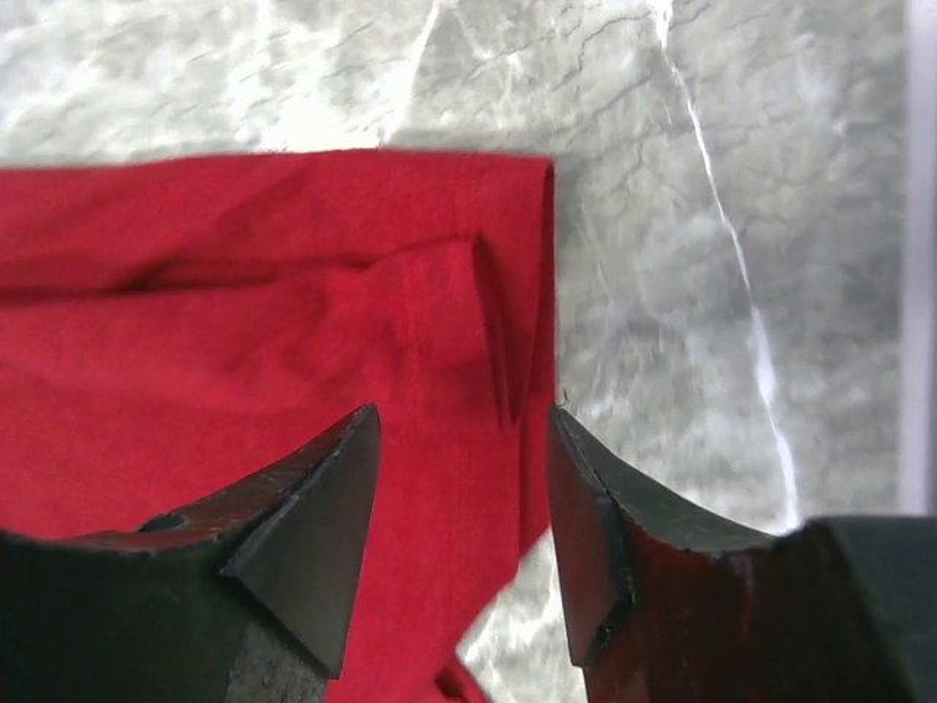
Determine the axial distance between the fingertips and the red cloth near (202, 308).
[A] 7.3 cm [B] 3.8 cm
Answer: [B] 3.8 cm
Align with the red cloth near (202, 308): left or right?
[A] right [B] left
Answer: [B] left
